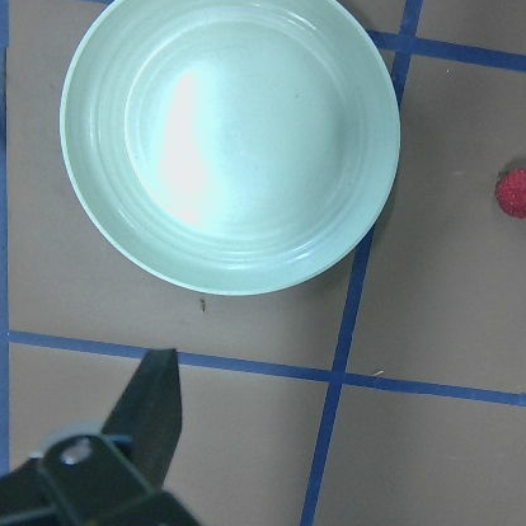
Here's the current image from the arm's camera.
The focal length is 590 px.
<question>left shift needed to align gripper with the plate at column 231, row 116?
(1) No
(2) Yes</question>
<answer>2</answer>
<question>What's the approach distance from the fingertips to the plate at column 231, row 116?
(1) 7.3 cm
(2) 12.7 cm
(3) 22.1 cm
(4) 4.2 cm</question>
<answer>3</answer>
